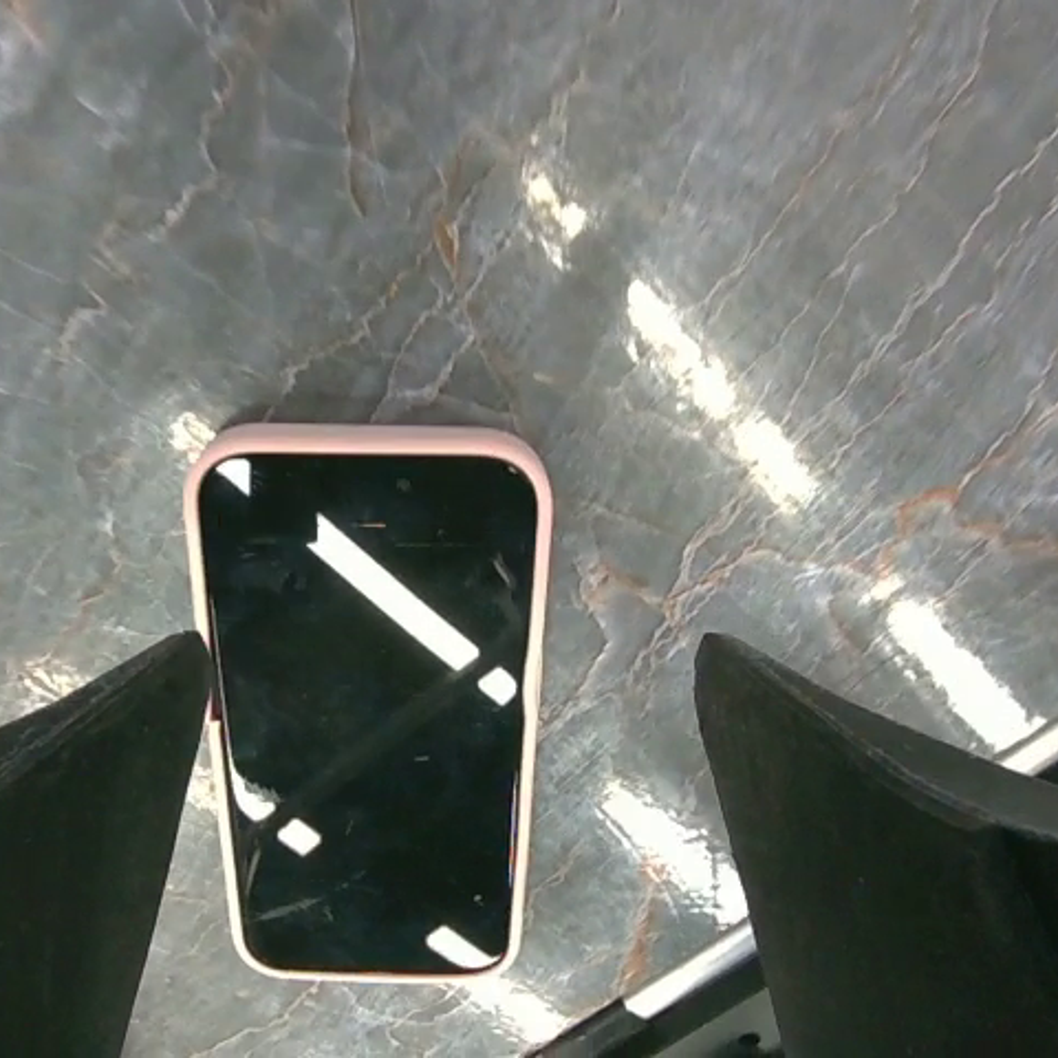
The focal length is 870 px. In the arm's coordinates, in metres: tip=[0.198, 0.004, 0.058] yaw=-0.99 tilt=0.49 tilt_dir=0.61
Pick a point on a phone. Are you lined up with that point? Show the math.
Phone: pixel (369, 560)
Spot straight below the gripper: (454, 566)
Gap right in the image ≈ -0.018 m
Gap up in the image ≈ 0.001 m
Image right, in the arm's axes = (cos(yaw), sin(yaw)) = (cos(-0.99), sin(-0.99)) = (0.549, -0.836)
Image up, in the arm's axes = (-sin(yaw), cos(yaw)) = (0.836, 0.549)
Move = gap right · image right + gap up · image up = -0.018 · (0.549, -0.836) + 0.001 · (0.836, 0.549) = (-0.009, 0.016) m
New position = tip + move = (0.198, 0.004) + (-0.009, 0.016) = (0.189, 0.020) m
Length of the move = √((-0.009)² + 0.016²) = 0.018 m
Lined up (within 0.02 m)? 0.018 < 0.02, so yes
